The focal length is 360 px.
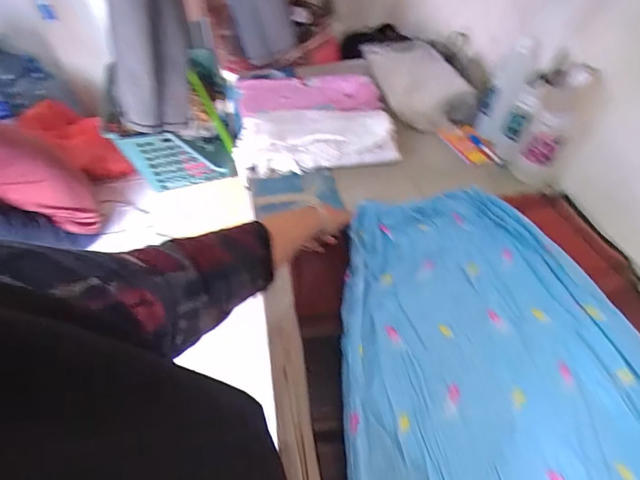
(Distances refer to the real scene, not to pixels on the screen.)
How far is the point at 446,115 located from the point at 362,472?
0.82m

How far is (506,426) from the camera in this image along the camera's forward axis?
0.45m

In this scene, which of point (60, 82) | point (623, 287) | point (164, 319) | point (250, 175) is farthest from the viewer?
point (60, 82)

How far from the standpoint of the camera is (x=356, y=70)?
1188 mm

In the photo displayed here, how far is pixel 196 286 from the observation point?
362 millimetres

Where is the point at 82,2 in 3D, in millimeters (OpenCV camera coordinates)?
(-897, -903, 1417)

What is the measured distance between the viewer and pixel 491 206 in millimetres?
684

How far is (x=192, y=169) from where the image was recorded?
4.282 feet

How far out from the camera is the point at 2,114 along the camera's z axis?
207.2cm

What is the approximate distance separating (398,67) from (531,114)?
536 millimetres

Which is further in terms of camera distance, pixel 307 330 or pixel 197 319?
pixel 307 330

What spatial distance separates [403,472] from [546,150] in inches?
26.93

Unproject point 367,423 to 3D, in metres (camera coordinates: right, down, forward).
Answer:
(0.060, 0.227, 0.442)

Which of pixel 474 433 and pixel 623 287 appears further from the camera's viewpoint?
pixel 623 287

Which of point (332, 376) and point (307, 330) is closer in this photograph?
point (332, 376)

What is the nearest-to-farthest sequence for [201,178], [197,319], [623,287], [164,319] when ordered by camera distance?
[164,319]
[197,319]
[623,287]
[201,178]

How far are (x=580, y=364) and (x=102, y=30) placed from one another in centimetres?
177.9

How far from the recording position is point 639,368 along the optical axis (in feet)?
1.61

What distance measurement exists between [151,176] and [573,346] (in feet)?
4.35

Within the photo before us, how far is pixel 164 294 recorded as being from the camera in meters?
0.32

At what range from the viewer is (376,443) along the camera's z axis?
43.1 centimetres

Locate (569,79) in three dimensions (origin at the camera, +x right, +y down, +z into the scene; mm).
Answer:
(451, -291, 621)

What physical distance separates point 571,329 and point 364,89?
806 mm
